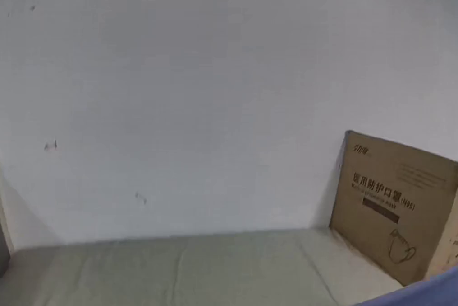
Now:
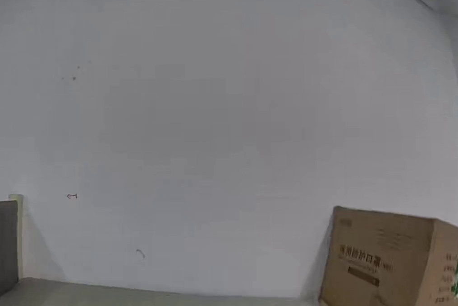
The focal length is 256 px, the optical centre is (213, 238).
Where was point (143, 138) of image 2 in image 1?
[127, 65]
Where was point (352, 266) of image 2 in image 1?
[367, 198]
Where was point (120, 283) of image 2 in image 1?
[122, 234]
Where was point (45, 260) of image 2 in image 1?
[33, 225]
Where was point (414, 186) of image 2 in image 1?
[423, 113]
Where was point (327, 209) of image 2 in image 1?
[340, 133]
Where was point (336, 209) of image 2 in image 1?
[350, 133]
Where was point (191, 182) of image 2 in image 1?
[190, 111]
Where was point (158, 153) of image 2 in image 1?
[147, 80]
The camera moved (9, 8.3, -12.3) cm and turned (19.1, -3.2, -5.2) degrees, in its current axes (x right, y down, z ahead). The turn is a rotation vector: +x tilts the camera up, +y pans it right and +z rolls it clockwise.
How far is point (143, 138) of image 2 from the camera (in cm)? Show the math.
In image 1: (127, 65)
Lens distortion: too large to triangulate
Depth ≈ 101.6 cm
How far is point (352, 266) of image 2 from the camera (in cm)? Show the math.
In image 1: (367, 198)
Lens distortion: too large to triangulate
Depth ≈ 105.8 cm
